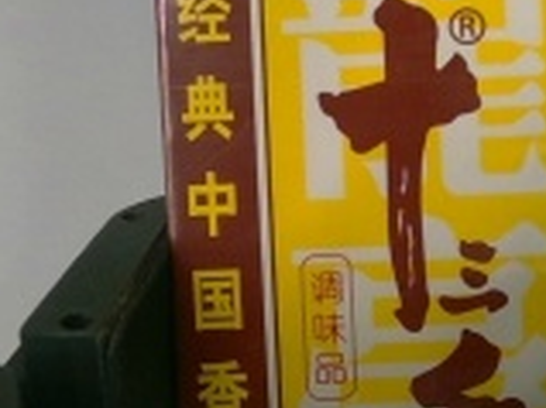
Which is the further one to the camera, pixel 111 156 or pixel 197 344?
pixel 111 156

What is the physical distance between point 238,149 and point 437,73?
21 mm

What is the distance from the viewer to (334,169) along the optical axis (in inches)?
2.95

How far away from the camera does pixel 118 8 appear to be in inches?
6.68

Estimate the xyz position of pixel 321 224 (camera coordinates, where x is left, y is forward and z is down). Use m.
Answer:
(-0.005, 0.075, 0.002)

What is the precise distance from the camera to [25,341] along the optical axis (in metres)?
0.065

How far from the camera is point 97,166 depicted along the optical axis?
0.168 meters

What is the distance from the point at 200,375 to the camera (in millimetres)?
78

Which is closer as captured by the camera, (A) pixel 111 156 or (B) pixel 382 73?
(B) pixel 382 73

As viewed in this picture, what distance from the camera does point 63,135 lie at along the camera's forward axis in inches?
6.74

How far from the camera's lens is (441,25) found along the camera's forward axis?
7.3cm

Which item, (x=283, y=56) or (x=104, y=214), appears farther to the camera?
(x=104, y=214)

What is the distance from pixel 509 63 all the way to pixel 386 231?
0.069ft

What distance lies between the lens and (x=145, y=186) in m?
0.165

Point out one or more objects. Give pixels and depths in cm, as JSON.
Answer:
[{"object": "slim rectangular carton", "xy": [413, 169], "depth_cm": 7.4}]

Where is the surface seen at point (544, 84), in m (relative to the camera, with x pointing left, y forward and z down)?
(-0.027, 0.073, -0.012)

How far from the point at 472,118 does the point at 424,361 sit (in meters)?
0.025

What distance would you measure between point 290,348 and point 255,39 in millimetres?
32
